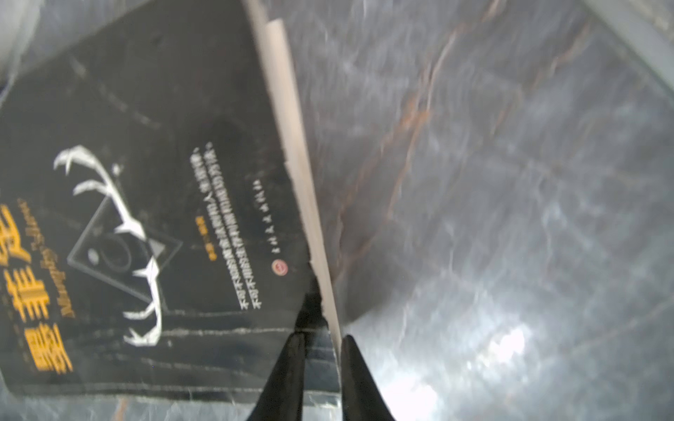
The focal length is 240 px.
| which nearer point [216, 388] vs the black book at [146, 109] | The black book at [146, 109] |
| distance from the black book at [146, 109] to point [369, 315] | 114 mm |
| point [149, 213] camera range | 92 mm |
